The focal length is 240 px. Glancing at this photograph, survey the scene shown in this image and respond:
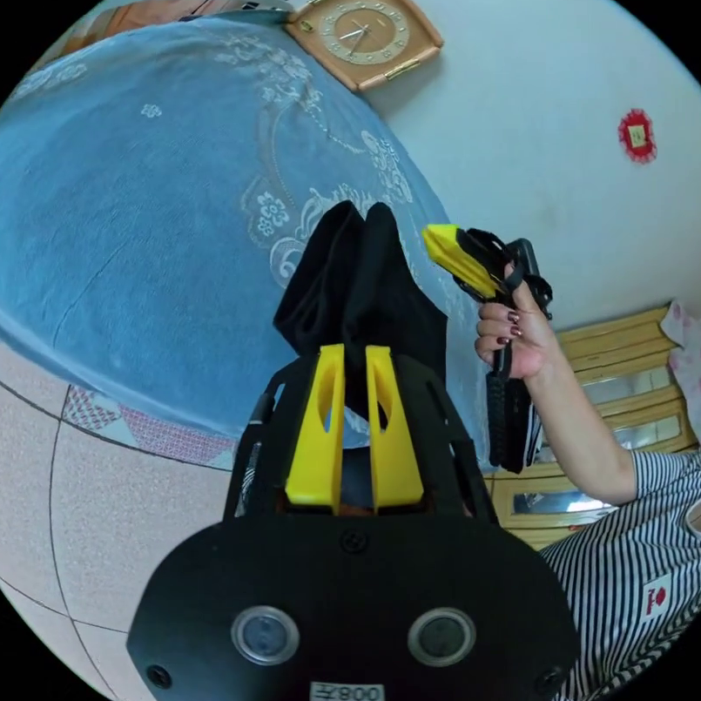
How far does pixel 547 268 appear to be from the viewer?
145.7cm

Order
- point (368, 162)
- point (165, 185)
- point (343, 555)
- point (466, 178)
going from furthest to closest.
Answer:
point (466, 178), point (368, 162), point (165, 185), point (343, 555)

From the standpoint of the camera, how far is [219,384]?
0.805 feet

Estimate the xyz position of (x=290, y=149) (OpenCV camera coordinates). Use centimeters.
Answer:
(-12.1, -40.1, 38.4)

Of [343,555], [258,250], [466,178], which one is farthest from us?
[466,178]

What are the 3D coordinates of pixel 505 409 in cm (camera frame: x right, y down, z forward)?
(83.6, 31.5, 113.9)

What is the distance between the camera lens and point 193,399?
0.731 feet

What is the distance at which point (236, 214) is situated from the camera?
0.924 ft

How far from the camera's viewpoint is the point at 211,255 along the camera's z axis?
251 millimetres

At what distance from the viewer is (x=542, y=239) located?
1258mm

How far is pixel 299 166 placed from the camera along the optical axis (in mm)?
397

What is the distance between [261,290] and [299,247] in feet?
0.364

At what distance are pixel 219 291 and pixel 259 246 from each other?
0.092 metres

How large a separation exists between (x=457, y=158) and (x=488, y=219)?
46.0 centimetres

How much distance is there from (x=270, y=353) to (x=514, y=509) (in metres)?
2.677

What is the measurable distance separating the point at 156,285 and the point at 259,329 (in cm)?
13.2

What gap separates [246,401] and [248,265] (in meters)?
0.171

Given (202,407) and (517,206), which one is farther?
(517,206)

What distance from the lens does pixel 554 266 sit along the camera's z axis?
141.0 cm

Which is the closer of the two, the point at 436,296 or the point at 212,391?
the point at 212,391

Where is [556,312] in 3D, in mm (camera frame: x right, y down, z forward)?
(1960, -380, 1827)

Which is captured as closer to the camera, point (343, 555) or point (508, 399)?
point (343, 555)

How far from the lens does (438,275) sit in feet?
2.968
